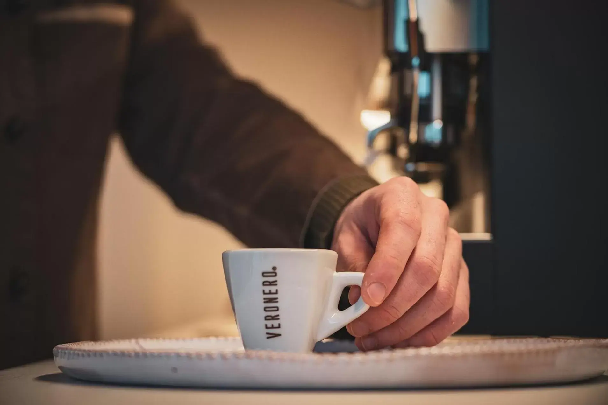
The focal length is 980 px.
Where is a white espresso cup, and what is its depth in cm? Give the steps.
Pixel: (287, 297)
Edges: (228, 288), (368, 308)
Apparent span = √((368 - 228)² + (308 - 288)²) = 141 px
Actual span ≈ 7.5 cm
Distance = focal length × actual span / apparent span = 980 × 7.5 / 141 = 52.1 cm
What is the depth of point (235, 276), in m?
0.523
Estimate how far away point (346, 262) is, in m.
0.663
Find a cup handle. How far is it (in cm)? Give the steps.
Pixel: (332, 301)
Edges: (322, 339), (355, 271)
Apparent span = √((355 - 322)² + (339 - 271)²) = 76 px
Actual span ≈ 4.2 cm
Distance = focal length × actual span / apparent span = 980 × 4.2 / 76 = 54.2 cm
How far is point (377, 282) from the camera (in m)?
0.543
